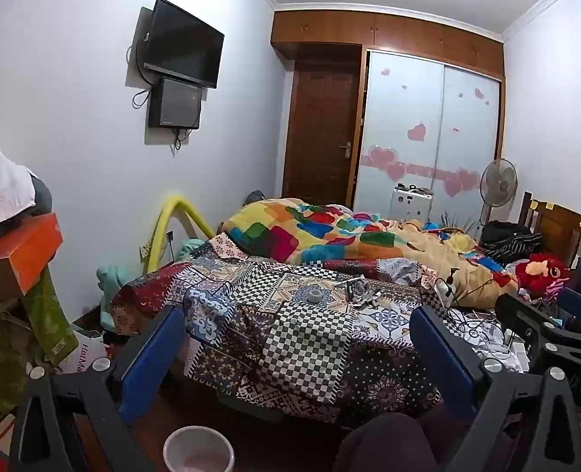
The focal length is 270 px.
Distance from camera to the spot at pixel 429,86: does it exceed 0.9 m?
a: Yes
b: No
a
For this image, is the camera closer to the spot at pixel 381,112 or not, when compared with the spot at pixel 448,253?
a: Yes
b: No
b
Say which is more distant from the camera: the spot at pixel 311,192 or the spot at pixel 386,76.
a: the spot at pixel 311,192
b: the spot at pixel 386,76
a
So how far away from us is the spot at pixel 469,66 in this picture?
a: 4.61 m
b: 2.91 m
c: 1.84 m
c
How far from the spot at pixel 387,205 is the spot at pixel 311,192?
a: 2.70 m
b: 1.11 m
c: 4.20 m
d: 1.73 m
b
